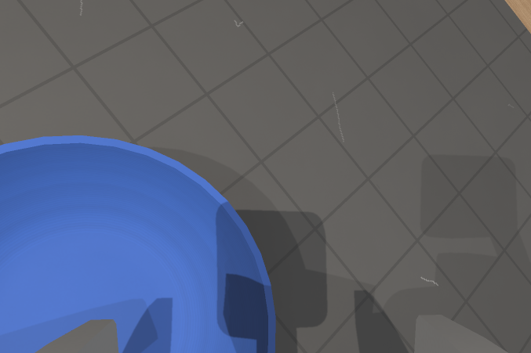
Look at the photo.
> How far does the hand have to reach forward to get level with the bowl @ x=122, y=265?
6.7 cm
> Which is closer to the gripper's jaws: pixel x=164, y=106, or pixel x=529, y=349?
pixel x=164, y=106
> What offset, measured in the gripper's frame, separates the fingertips from pixel x=7, y=115?
left by 11.2 cm, up by 5.8 cm, forward by 8.1 cm
> Where does the bowl sit, left or right, with respect to the gripper?
left
